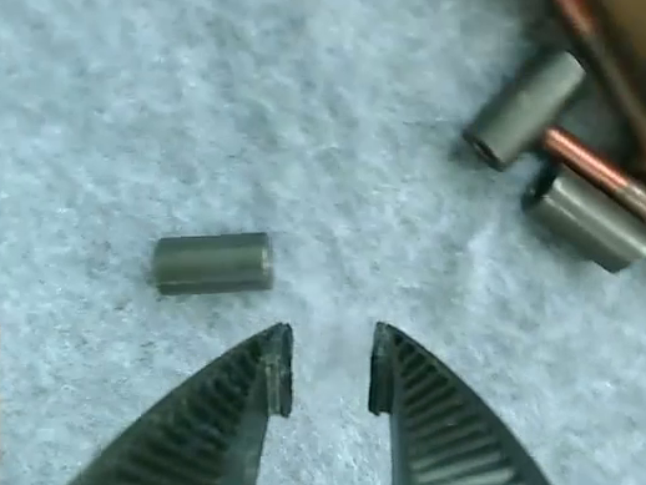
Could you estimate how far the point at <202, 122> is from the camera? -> Somewhere near 17.3 centimeters.
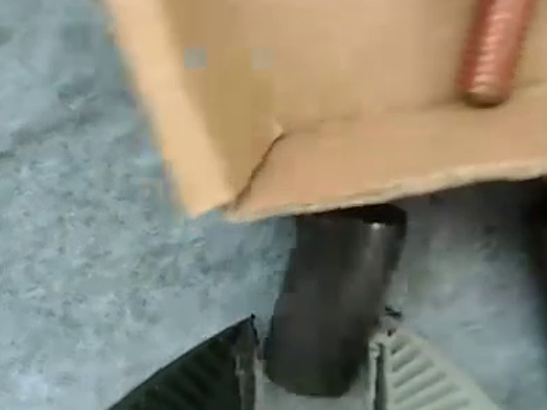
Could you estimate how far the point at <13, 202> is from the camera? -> Somewhere near 11.5 centimeters.
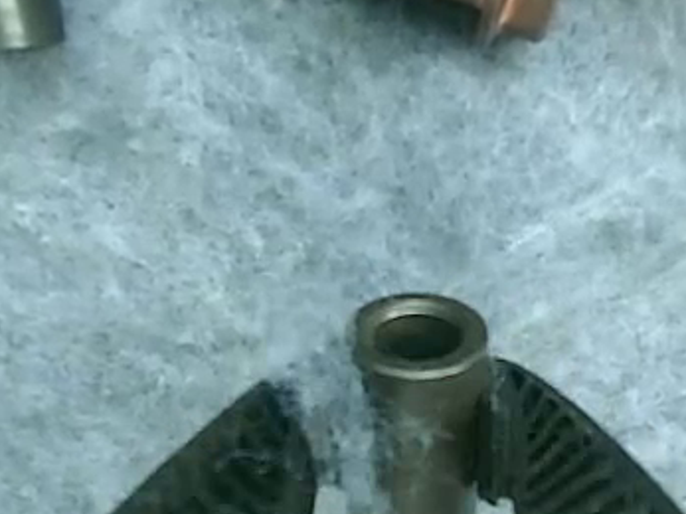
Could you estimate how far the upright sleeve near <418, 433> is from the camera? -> Somewhere near 11.2 centimeters.
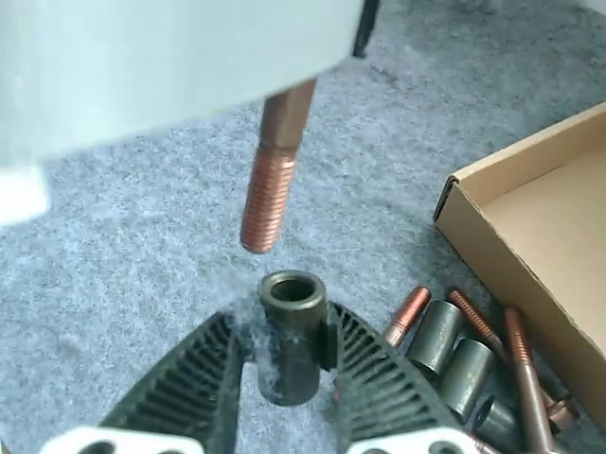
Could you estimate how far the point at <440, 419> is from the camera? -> Somewhere near 8.2 centimeters.
